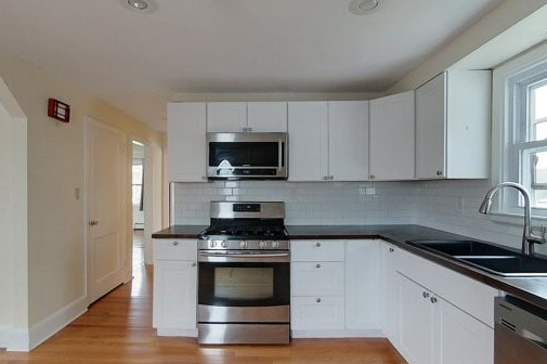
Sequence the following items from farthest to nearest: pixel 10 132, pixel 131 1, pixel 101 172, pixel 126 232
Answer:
pixel 126 232 > pixel 101 172 > pixel 10 132 > pixel 131 1

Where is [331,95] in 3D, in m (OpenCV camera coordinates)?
(0.62, -0.91, 3.44)

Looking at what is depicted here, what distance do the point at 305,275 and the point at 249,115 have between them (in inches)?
62.5

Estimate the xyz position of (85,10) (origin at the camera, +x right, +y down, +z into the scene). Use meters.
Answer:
(-1.08, -0.98, 1.81)

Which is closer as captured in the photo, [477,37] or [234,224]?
[477,37]

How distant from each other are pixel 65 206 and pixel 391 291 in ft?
10.0

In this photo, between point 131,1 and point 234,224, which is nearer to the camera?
point 131,1

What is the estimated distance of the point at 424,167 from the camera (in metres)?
2.66

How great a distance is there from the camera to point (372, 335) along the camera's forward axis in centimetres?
278

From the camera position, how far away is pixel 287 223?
334 centimetres

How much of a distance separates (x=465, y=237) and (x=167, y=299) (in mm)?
2483

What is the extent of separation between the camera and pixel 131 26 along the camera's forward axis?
200cm

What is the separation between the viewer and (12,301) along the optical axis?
8.05 ft

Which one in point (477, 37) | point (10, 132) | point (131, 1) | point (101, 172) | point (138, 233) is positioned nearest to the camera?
point (131, 1)

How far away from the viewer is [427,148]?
8.57ft

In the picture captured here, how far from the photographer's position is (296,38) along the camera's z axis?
7.30 feet

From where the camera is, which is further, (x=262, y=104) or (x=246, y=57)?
(x=262, y=104)

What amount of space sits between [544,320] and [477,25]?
173 centimetres

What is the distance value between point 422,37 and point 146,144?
411 cm

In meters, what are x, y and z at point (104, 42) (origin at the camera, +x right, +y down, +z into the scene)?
(-1.19, -0.98, 2.21)

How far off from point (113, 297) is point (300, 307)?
2392 mm

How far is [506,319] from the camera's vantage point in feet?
4.43

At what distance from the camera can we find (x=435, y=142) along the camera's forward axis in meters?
2.49
